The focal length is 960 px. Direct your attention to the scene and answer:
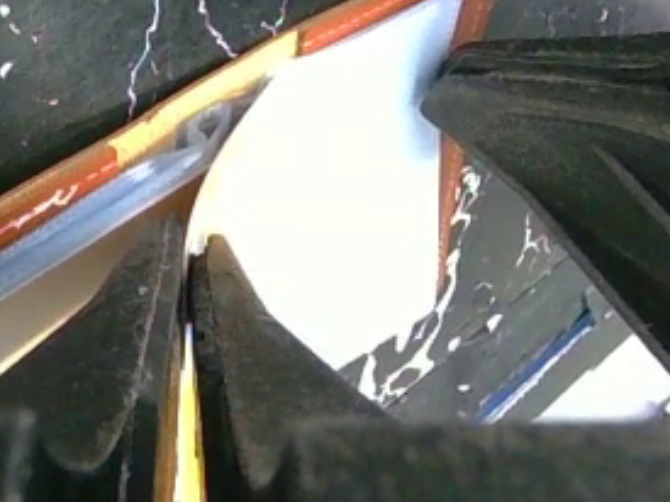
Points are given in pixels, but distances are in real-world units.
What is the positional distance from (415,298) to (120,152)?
120 mm

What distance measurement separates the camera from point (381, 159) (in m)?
0.207

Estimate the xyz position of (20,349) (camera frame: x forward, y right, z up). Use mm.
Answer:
(151, -50, -16)

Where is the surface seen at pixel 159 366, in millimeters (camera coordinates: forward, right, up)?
(93, -17, -11)

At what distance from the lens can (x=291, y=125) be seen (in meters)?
0.177

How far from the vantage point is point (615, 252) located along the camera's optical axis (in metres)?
0.205

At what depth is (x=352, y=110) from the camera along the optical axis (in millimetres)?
190

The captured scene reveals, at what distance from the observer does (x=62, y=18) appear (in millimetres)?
127

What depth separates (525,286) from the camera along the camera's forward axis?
355mm

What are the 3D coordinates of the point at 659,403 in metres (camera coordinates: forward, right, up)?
(0.727, 0.224, -0.104)

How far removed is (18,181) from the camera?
0.139 meters

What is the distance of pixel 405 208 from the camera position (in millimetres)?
226

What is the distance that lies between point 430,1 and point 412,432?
0.163 m

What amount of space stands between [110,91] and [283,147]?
0.148 ft

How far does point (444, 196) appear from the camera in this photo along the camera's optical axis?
0.780 ft

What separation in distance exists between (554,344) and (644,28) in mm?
172

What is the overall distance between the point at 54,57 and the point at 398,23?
7.7 cm

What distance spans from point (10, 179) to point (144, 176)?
2.4cm
